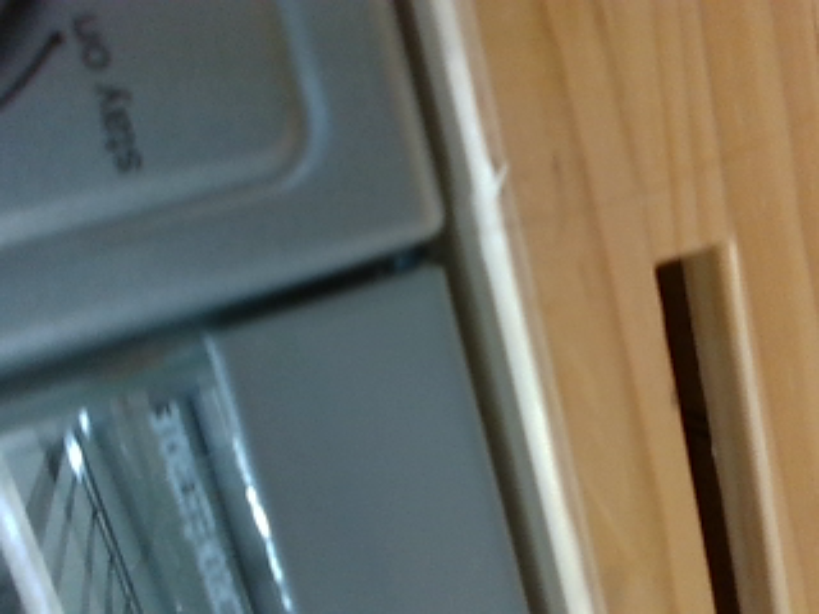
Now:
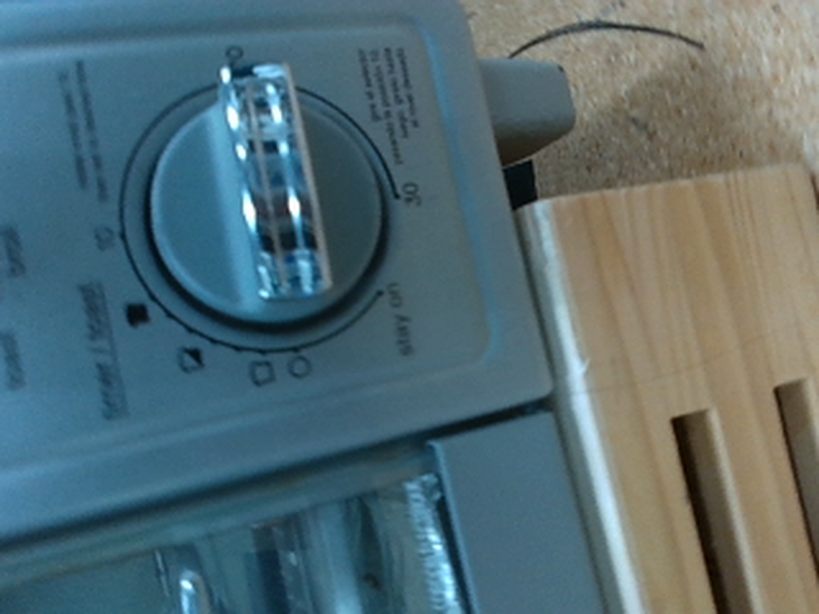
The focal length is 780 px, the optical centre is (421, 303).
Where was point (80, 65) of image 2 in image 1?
out of view
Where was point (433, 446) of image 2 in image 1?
[207, 345]
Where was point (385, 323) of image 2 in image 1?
[75, 104]
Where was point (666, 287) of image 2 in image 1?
[664, 20]
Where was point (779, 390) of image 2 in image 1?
out of view
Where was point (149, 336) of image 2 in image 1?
out of view
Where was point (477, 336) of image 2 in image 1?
[283, 127]
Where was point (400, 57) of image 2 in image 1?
out of view
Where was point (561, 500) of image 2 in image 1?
[456, 417]
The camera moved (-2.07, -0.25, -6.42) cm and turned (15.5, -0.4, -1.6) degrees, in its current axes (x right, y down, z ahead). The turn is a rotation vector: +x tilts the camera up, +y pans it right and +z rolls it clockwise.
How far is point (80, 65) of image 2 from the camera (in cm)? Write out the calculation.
Same point in image 1: out of view, so can't triangulate
Depth by eye ≈ 12.0 cm
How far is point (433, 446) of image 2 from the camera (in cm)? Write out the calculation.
Same point in image 1: (207, 345)
Lens distortion: small
Without the rotation = (207, 345) rotated by (-15.5, 0.4, 1.6) degrees = (198, 558)
Parallax in x = 198 − 433 = -235 px
Pixels from centre = 198 − 421 = -223 px
Depth = (focal length × move right − pixels from centre × move ahead) ÷ parallax = (780 × (-2.07) − (-223) × (-6.42)) ÷ (-235) = (-1614.6 − 1431.66) ÷ (-235) = -3046.26 ÷ (-235) = 13.0 cm
